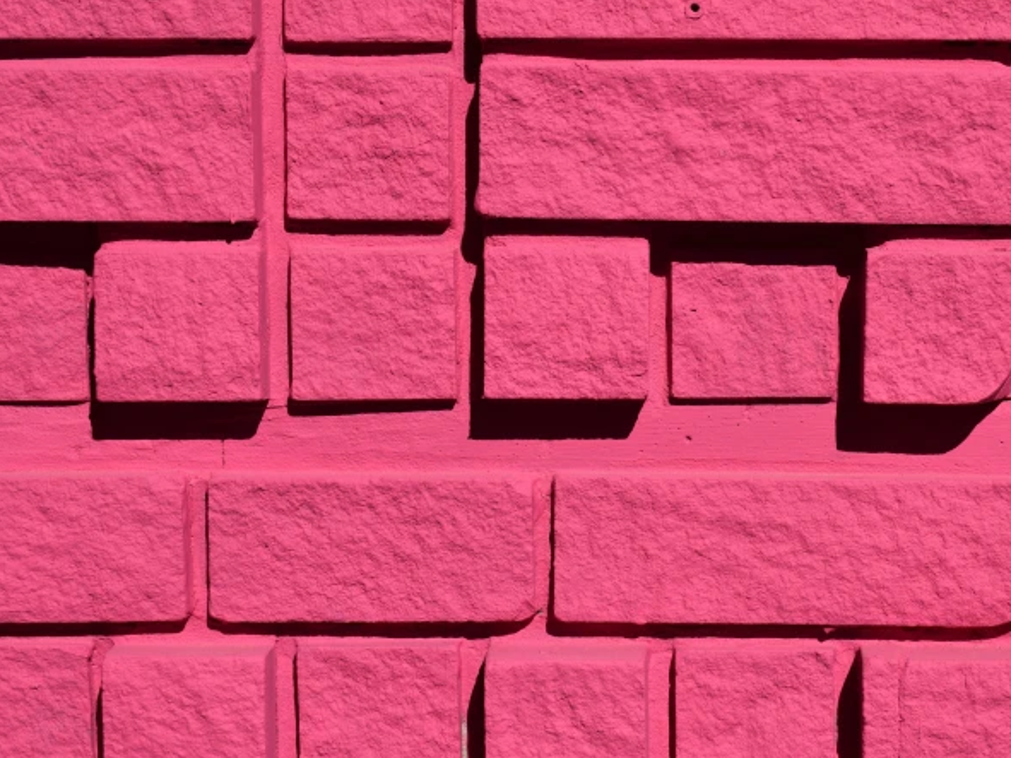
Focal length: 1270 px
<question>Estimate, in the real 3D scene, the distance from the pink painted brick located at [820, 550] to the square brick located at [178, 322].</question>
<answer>~0.377 m</answer>
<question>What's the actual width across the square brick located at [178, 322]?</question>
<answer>~0.095 m</answer>
